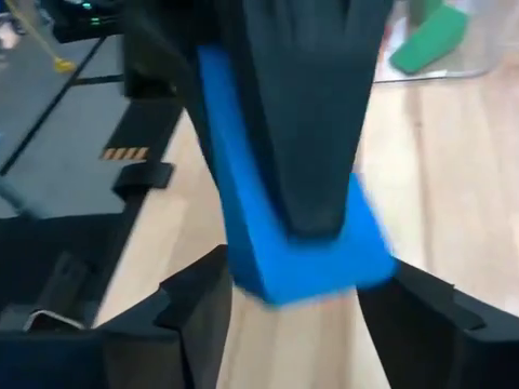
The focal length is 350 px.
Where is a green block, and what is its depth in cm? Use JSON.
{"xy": [437, 37], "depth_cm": 31.1}
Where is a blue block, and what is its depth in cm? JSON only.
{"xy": [288, 269], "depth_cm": 6.4}
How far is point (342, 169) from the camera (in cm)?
6.5
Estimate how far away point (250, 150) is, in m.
0.067
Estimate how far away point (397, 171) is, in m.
0.264
